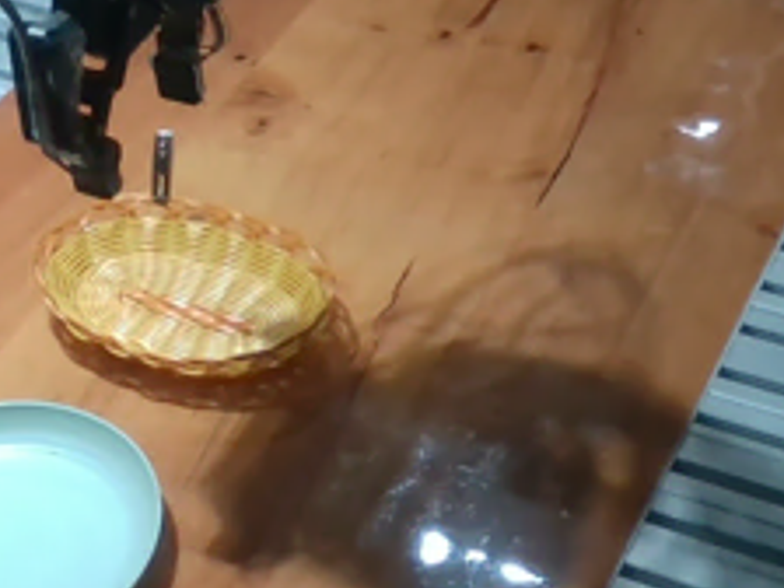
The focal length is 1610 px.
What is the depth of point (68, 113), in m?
0.74
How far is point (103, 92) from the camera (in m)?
0.76
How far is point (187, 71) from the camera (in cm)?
84.1
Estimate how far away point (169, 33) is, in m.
0.83
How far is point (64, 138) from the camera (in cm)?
74.4
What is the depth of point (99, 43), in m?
0.75
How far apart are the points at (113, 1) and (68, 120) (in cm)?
6.0
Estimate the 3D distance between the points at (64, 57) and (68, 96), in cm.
1.9
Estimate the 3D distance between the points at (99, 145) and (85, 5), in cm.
7.0
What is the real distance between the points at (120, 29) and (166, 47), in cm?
8.9
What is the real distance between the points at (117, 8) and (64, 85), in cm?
5.0
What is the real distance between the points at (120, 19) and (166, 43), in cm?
8.7
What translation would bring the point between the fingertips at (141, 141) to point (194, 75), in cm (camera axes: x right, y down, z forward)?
2.6, -3.7, 0.9
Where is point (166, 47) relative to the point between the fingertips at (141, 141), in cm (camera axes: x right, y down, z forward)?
1.2, -5.0, 0.4
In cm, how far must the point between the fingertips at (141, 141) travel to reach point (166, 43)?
5.3
